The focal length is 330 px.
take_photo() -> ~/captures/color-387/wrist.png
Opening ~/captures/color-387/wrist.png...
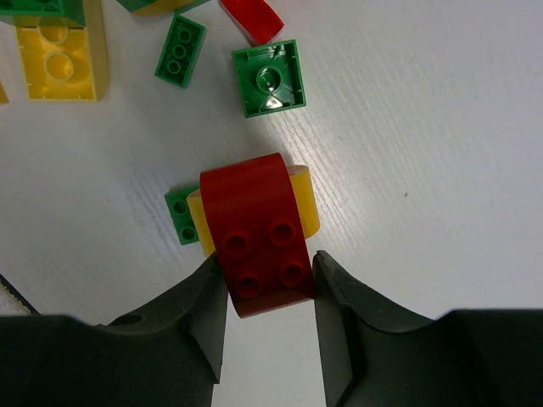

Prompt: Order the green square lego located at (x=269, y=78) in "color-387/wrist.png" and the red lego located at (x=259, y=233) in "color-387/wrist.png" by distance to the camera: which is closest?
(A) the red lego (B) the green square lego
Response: (A)

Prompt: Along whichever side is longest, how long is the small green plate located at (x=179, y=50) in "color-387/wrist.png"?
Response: 0.032 m

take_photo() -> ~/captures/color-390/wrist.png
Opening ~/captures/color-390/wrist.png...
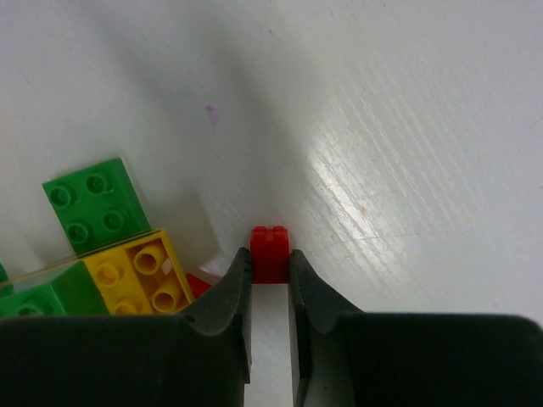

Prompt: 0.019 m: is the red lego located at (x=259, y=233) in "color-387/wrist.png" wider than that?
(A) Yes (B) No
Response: (A)

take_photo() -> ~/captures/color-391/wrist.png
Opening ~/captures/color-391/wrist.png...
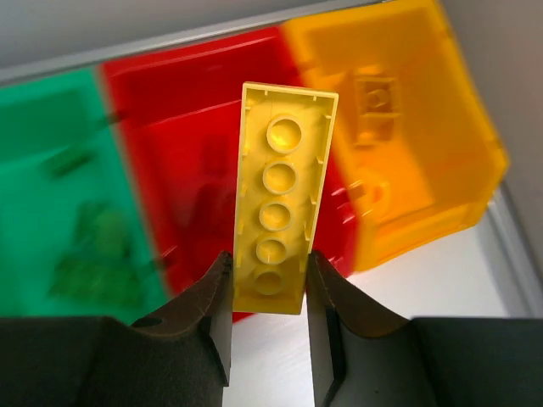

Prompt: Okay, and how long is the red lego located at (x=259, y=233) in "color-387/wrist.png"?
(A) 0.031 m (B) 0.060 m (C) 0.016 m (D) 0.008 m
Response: (B)

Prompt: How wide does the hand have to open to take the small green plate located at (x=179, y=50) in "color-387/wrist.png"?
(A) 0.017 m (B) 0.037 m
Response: (A)

